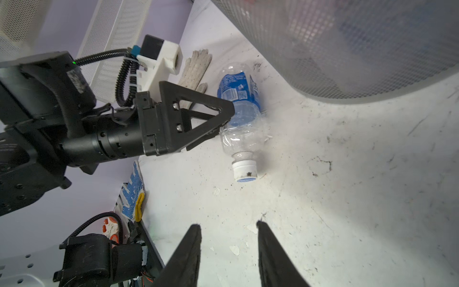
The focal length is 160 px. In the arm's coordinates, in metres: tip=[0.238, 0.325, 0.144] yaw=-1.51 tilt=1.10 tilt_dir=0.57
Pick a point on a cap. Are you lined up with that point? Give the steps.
Cap: pixel (244, 168)
Spot straight below the gripper: (303, 223)
Gap right in the image: about -0.047 m
Gap up in the image: about 0.061 m
Image right, in the arm's axes = (cos(yaw), sin(yaw)) = (cos(-1.51), sin(-1.51)) = (0.061, -0.998)
Image up, in the arm's axes = (-sin(yaw), cos(yaw)) = (0.998, 0.061)
Move = gap right * image right + gap up * image up = -0.047 * (0.061, -0.998) + 0.061 * (0.998, 0.061) = (0.058, 0.051) m
Goal = tip + move = (0.238, 0.325) + (0.058, 0.051) = (0.296, 0.376) m
Distance to move = sqrt(0.058^2 + 0.051^2) = 0.077 m
Lined up (within 0.02 m)? 0.077 >= 0.02, so no
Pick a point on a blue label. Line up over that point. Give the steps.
Blue label: pixel (233, 91)
Spot straight below the gripper: (303, 223)
Gap right in the image: about -0.041 m
Gap up in the image: about 0.157 m
Image right, in the arm's axes = (cos(yaw), sin(yaw)) = (cos(-1.51), sin(-1.51)) = (0.061, -0.998)
Image up, in the arm's axes = (-sin(yaw), cos(yaw)) = (0.998, 0.061)
Move = gap right * image right + gap up * image up = -0.041 * (0.061, -0.998) + 0.157 * (0.998, 0.061) = (0.154, 0.050) m
Goal = tip + move = (0.238, 0.325) + (0.154, 0.050) = (0.392, 0.375) m
Distance to move = sqrt(0.154^2 + 0.050^2) = 0.162 m
Lined up before the move (within 0.02 m)? 0.162 >= 0.02, so no
